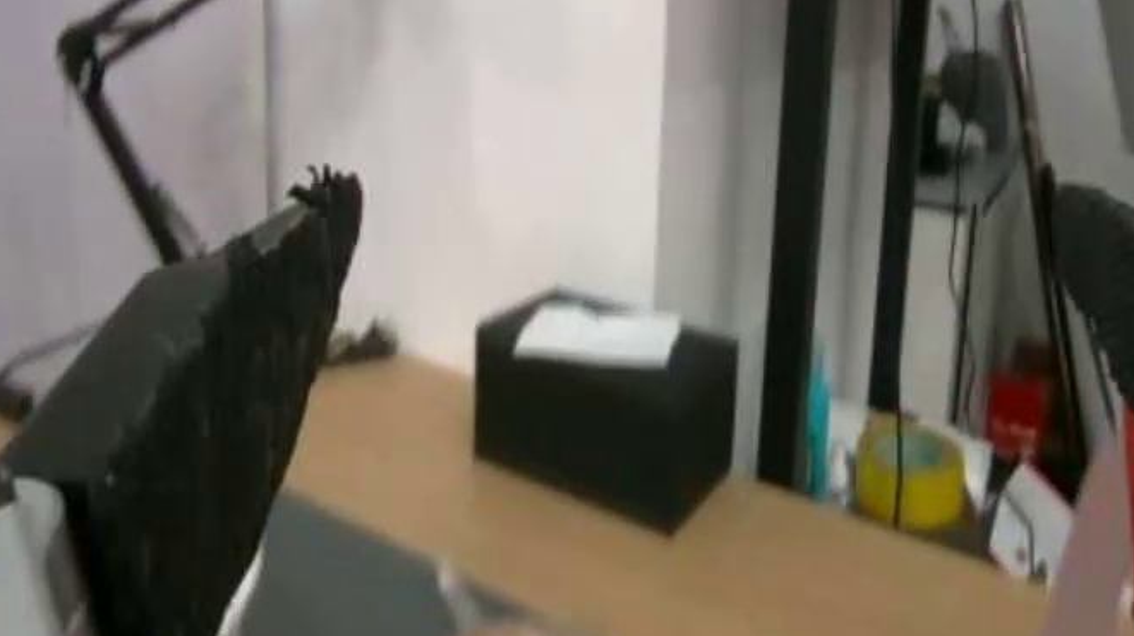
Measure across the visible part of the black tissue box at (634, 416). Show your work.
Actual span: about 22.6 cm
Endpoints: (476, 369), (731, 445)
Apparent span = sqrt((731 - 476)^2 + (445 - 369)^2) = 266 px
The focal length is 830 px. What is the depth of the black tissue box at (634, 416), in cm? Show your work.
Depth = focal length * actual span / apparent span = 830 * 22.6 / 266 = 70.5 cm
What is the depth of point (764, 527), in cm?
67.4
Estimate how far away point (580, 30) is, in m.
0.796
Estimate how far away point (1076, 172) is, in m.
2.433
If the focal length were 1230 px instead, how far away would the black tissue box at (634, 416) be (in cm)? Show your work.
Depth = focal length * actual span / apparent span = 1230 * 22.6 / 266 = 104.5 cm
